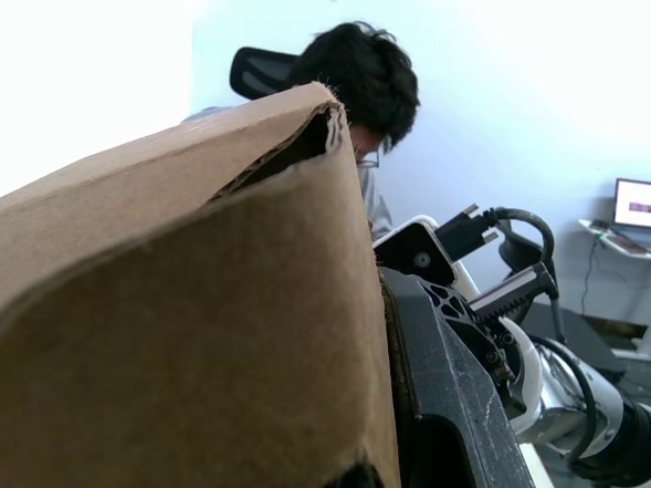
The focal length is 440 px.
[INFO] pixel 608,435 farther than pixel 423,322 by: 21.3cm
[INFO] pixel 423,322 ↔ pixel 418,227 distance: 15.3cm
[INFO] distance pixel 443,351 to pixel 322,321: 2.2cm
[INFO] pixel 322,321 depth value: 5.4cm
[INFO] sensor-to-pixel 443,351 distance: 6.5cm
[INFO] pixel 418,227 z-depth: 21.8cm
